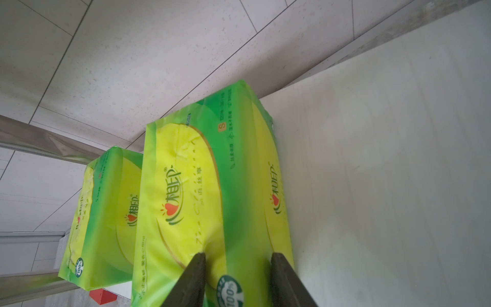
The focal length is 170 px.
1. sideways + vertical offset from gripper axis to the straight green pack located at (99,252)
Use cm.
left: 13.6 cm, then down: 6.1 cm
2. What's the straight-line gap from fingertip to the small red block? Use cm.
40.3 cm
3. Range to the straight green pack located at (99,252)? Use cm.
16.9 cm
